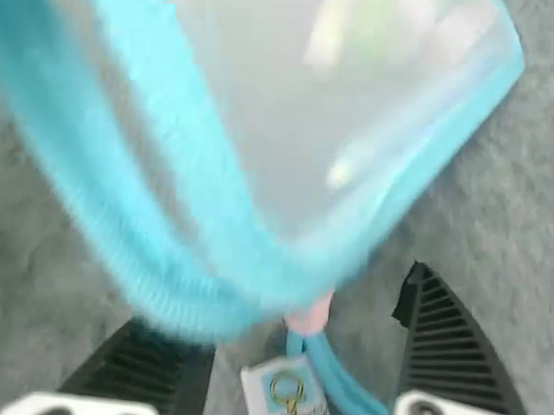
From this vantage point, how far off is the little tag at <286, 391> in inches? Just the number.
6.5

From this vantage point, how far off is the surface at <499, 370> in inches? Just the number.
3.4

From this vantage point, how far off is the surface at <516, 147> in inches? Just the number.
8.3

